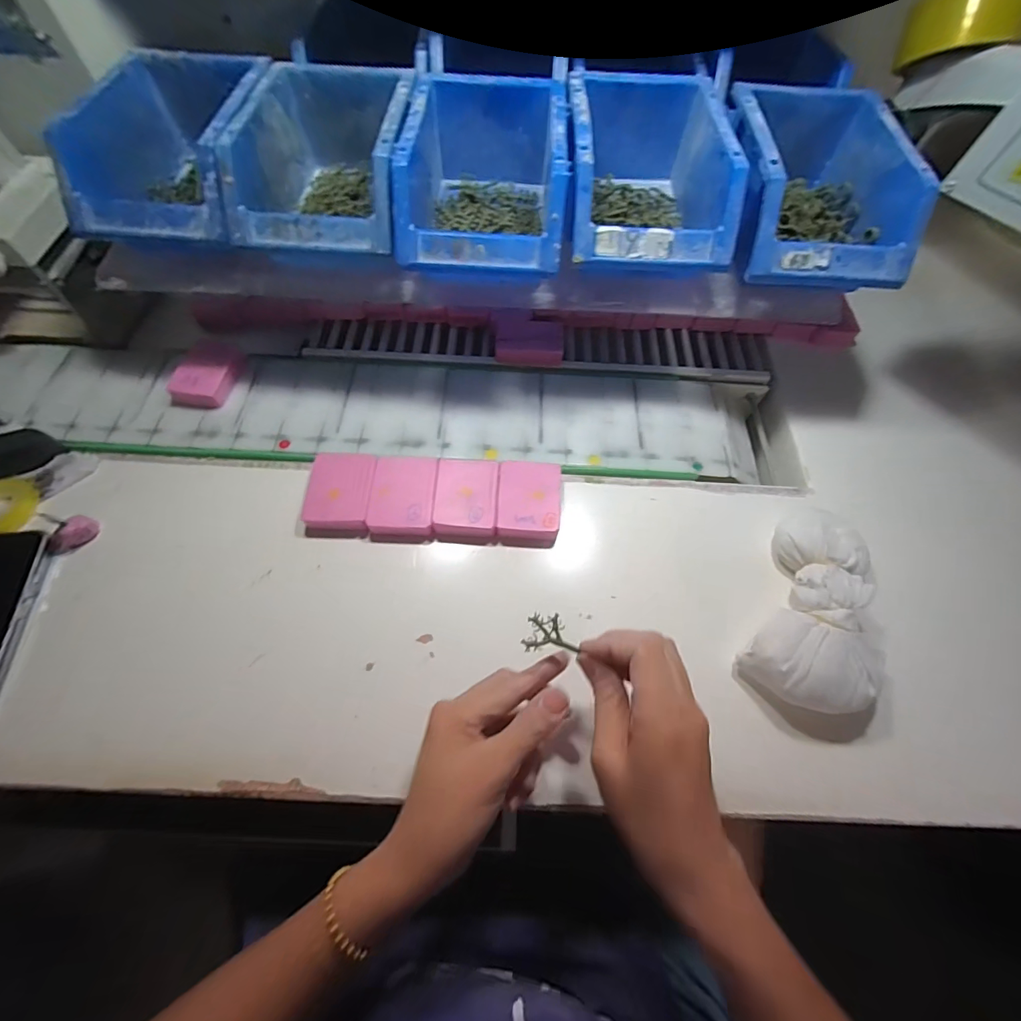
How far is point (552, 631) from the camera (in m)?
0.284
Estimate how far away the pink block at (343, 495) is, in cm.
39.3
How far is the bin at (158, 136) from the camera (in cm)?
37.5
